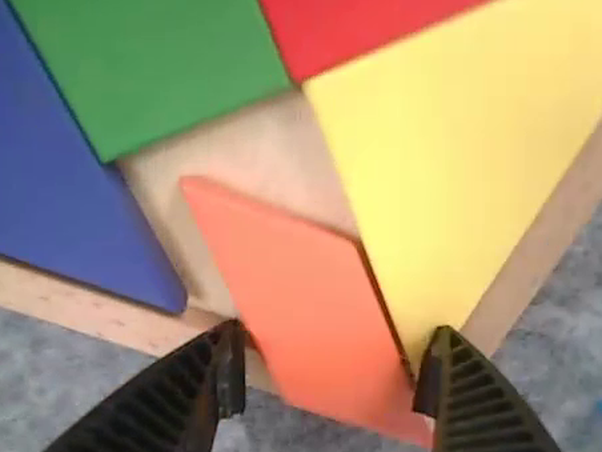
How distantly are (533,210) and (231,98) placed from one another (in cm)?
6.4

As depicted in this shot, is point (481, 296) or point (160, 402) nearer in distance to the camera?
point (160, 402)

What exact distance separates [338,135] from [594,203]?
53 mm

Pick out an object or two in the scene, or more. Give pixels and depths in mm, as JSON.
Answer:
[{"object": "orange parallelogram", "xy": [291, 286], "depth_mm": 128}, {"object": "blue triangle", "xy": [31, 180], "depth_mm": 117}]

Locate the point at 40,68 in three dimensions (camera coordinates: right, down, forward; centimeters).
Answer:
(-4.7, -2.9, 10.9)

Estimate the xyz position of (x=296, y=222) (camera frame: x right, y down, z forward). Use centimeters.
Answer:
(-0.1, -0.1, 12.3)

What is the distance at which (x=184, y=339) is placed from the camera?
0.431 ft

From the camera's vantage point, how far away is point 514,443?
0.091 metres

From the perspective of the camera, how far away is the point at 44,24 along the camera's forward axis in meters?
0.106

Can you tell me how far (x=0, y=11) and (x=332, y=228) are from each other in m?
0.074

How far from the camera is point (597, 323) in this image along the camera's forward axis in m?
0.138

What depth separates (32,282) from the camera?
12.4cm

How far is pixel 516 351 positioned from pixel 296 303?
0.053 m

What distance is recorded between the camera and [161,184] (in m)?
0.124

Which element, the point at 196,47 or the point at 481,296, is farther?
the point at 481,296

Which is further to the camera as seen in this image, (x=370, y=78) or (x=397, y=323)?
(x=397, y=323)

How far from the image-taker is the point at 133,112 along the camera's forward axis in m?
0.112

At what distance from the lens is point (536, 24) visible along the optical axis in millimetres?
108
